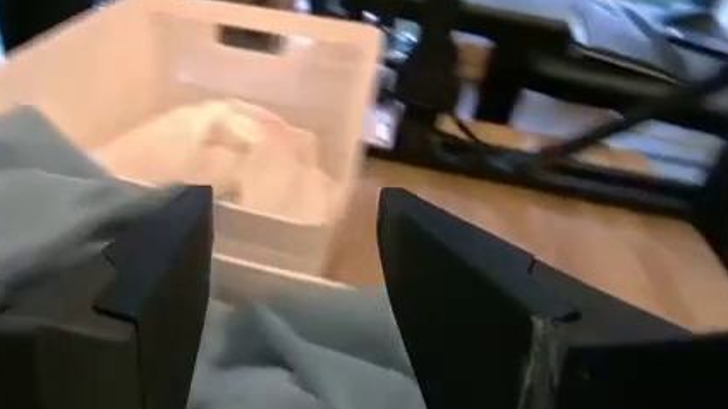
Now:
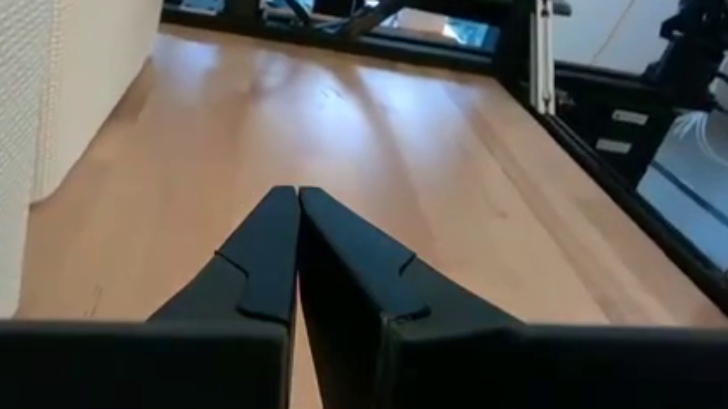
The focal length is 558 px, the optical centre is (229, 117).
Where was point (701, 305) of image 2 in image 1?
out of view
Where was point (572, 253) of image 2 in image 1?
out of view
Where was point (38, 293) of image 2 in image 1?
out of view
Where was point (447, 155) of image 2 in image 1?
hidden
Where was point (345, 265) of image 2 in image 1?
on the gripper
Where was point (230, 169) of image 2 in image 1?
hidden
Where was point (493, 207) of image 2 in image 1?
out of view
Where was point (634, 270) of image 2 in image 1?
out of view
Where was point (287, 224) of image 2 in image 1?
on the gripper
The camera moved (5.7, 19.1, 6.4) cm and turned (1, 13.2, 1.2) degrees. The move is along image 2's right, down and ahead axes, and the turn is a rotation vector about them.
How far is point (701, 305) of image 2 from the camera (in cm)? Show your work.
In image 1: out of view, so can't triangulate
Depth by eye ≈ 38.1 cm
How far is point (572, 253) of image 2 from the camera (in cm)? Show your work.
In image 1: out of view, so can't triangulate
Depth by eye ≈ 41.3 cm
